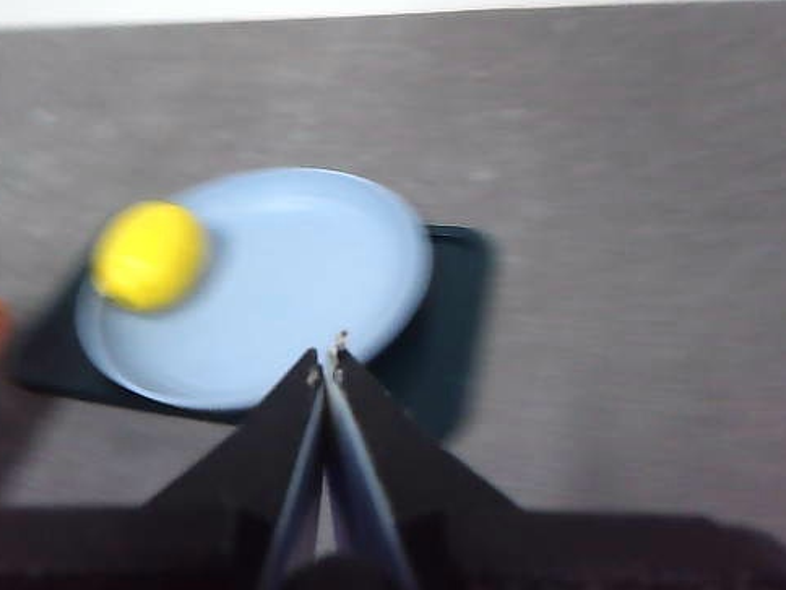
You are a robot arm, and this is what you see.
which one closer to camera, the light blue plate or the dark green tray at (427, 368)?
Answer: the dark green tray
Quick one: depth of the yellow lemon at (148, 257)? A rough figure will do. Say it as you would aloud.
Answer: forty-two centimetres
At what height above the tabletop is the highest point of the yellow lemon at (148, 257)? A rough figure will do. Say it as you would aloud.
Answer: six centimetres
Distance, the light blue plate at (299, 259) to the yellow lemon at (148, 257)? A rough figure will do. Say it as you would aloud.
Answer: ten centimetres
